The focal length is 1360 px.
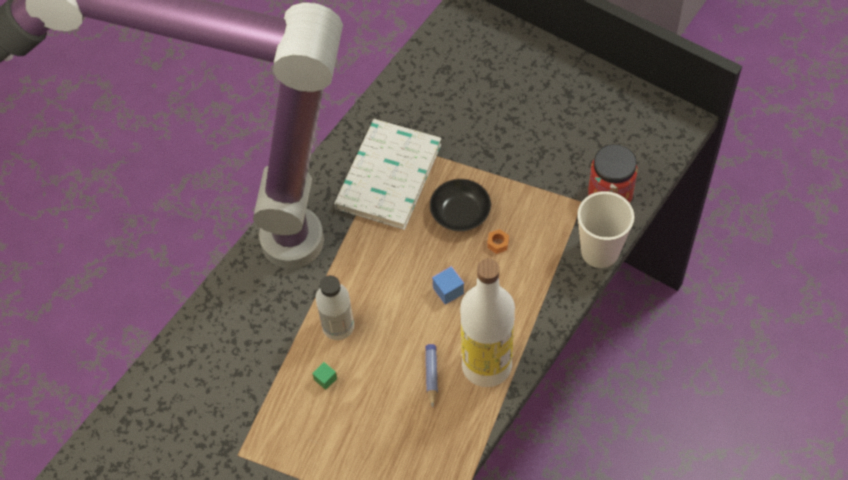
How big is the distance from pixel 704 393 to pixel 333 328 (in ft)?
3.126

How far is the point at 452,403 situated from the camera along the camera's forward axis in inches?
80.13

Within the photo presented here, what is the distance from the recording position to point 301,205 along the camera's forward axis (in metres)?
2.045

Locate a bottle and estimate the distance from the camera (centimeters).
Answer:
(334,308), 200.9 centimeters

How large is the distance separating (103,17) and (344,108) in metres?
1.289

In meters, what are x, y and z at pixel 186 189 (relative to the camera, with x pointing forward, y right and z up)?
(2.975, -0.520, 0.111)

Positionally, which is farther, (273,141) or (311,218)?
(311,218)

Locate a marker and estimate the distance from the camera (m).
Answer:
(431, 372), 2.043 m

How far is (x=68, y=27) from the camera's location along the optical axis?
1845 millimetres

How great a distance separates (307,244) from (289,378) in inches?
8.62

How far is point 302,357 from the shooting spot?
208.2 centimetres

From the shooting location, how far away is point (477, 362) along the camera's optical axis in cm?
197.8

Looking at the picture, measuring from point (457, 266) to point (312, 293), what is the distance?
23.3 centimetres

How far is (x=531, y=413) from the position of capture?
2682 millimetres

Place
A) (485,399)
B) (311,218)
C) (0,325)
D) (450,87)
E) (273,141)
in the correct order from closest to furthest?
(273,141) → (485,399) → (311,218) → (450,87) → (0,325)

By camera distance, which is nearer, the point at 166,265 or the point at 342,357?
the point at 342,357

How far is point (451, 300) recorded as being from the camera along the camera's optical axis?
2119 mm

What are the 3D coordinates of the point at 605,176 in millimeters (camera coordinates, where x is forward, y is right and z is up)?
(2116, 283, 99)

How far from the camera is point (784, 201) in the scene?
2907mm
